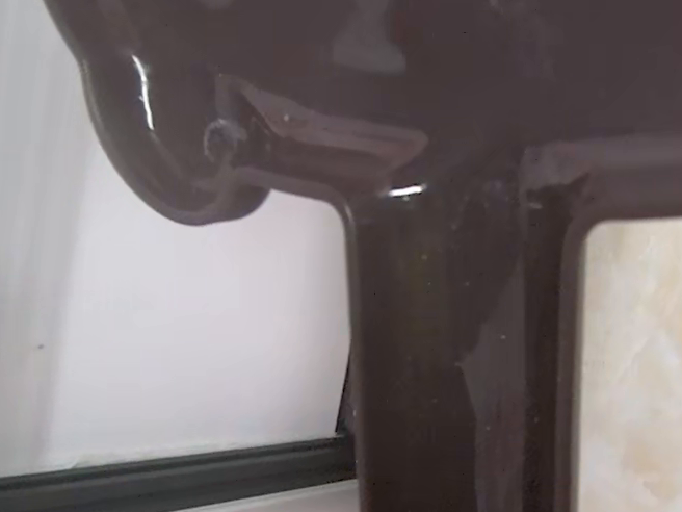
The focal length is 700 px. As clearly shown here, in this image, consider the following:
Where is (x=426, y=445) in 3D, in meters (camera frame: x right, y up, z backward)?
(0.012, -0.023, -0.091)

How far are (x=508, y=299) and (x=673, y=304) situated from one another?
1.109 feet

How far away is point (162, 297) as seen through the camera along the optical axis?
0.574 meters

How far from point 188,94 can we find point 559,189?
0.171 feet

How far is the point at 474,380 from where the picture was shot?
88mm

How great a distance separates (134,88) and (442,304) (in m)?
0.051

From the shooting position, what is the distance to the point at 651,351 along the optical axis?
15.14 inches

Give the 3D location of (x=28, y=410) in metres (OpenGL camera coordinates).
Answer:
(-0.198, -0.101, -0.544)

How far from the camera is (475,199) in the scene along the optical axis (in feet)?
0.282

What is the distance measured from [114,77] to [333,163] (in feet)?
0.115

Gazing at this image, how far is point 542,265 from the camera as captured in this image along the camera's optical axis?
83 mm

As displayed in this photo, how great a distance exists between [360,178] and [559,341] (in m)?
0.031

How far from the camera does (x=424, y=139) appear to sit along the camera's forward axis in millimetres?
88

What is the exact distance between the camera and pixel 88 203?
539 mm

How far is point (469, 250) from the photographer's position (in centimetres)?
8.7

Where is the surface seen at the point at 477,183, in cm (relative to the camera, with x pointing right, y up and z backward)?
(1.7, 0.8, -8.6)

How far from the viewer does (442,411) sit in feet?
0.295
